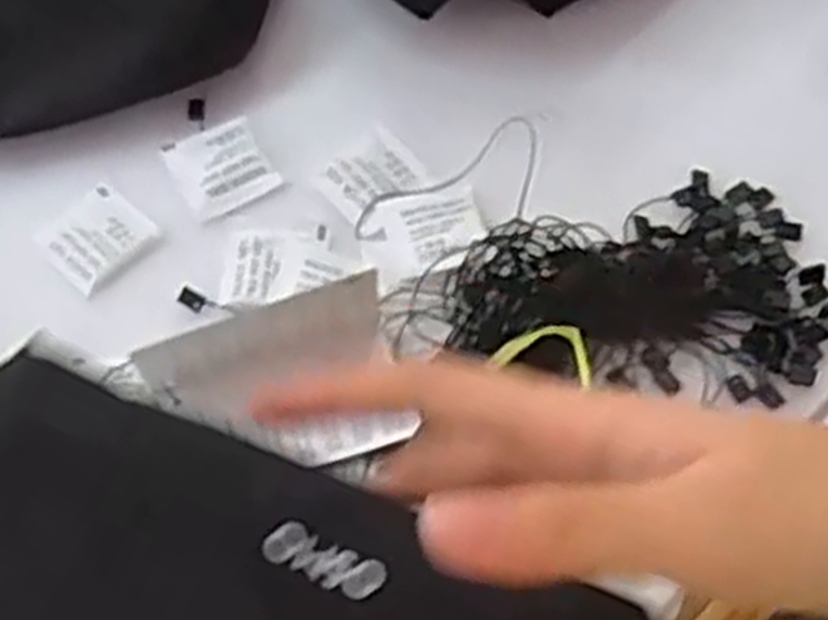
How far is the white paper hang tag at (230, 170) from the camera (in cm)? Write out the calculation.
Endpoints: (178, 191), (262, 149)
Actual size ≈ 3.8 cm
Size in pixels = sqrt((262 - 178)^2 + (191 - 149)^2) = 94 px
Focal length ≈ 1120 px
Distance from the camera = focal length * actual size / size in pixels = 1120 * 3.8 / 94 = 45.3 cm
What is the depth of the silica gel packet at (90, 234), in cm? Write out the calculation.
Endpoints: (57, 271), (136, 208)
Actual size ≈ 4.1 cm
Size in pixels = sqrt((136 - 57)^2 + (271 - 208)^2) = 101 px
Distance from the camera = focal length * actual size / size in pixels = 1120 * 4.1 / 101 = 45.5 cm
